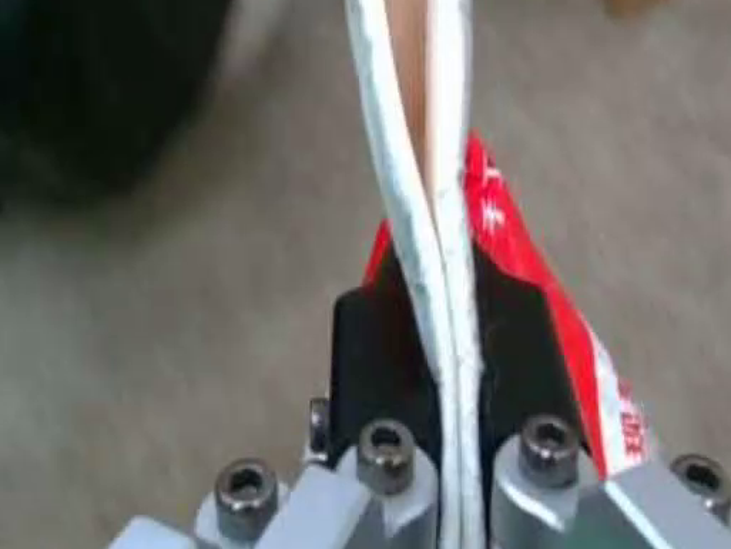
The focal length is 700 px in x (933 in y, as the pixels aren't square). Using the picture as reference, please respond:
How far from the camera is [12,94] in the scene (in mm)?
306

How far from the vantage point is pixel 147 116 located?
1.217 feet

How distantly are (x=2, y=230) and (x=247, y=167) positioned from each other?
0.18 meters

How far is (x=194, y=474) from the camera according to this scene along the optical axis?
407 mm

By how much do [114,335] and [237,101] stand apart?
0.622 feet

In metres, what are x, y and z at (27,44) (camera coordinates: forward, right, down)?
(0.296, -0.145, -0.074)

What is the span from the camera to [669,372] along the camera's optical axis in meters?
0.45

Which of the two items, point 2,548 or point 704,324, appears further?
point 704,324

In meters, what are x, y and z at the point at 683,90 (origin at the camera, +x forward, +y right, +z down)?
(0.596, 0.272, -0.118)

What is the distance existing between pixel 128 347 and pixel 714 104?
0.49 meters

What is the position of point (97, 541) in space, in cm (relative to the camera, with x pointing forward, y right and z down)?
(38.4, -15.0, 11.2)

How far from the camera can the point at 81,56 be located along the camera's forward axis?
31.9cm

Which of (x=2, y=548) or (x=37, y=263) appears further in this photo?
(x=37, y=263)

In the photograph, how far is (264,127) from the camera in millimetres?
558

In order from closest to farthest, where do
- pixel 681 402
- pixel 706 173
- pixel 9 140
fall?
pixel 9 140 < pixel 681 402 < pixel 706 173

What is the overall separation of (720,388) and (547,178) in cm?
16.8

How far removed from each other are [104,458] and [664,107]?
481mm

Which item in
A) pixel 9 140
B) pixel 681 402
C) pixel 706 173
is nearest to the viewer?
pixel 9 140

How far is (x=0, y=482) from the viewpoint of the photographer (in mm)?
400

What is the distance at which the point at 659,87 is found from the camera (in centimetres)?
59.7

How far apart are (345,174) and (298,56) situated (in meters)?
0.12

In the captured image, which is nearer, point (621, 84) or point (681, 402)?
point (681, 402)

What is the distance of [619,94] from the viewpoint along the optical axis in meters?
0.59
